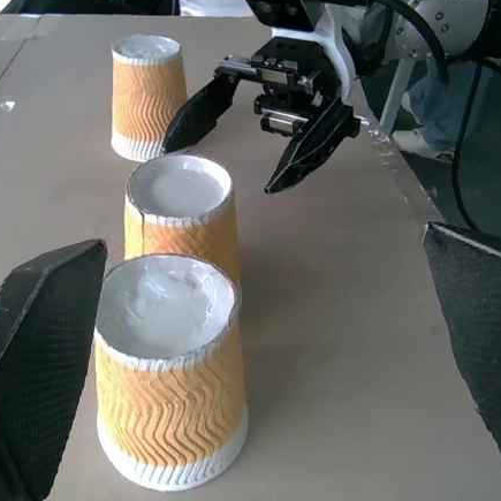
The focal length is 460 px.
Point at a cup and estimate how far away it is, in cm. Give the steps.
Position in the image: (173, 415)
Edge pixels: (96, 376), (243, 369)
Apparent size = sqrt((243 - 96)^2 + (376 - 369)^2) = 147 px
Real size ≈ 5.7 cm
Depth = focal length * real size / apparent size = 460 * 5.7 / 147 = 17.8 cm
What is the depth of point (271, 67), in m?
0.275
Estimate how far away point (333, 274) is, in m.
0.286
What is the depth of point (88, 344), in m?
0.087
